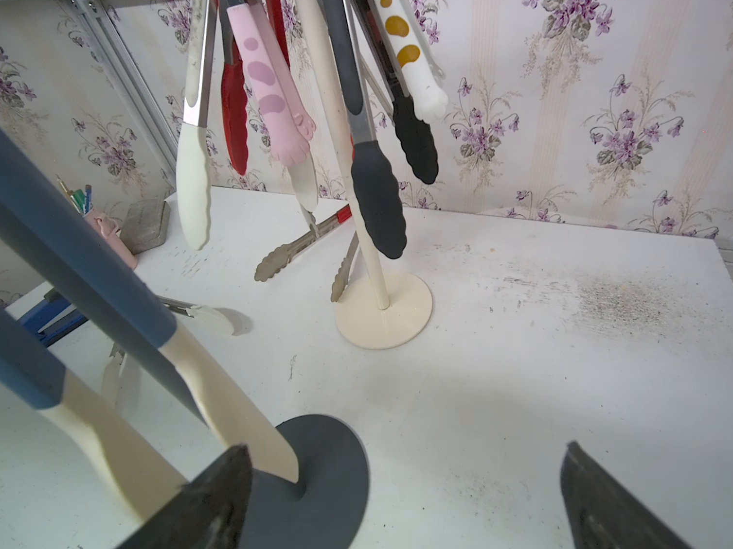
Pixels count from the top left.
What's the depth to point 464,411? I need it in millimeters. -> It's about 340 millimetres away.
What is the depth value of the cream-white rack at 402,325? I need it in millimeters. -> It's 435 millimetres away.
Calculate the distance from point 377,314 to the cream-white rack at 402,325. I need it in millimeters. -> Roughly 42 millimetres in a straight line.
depth from camera for point 607,234
I need it in millimeters. -> Somewhere near 488 millimetres.
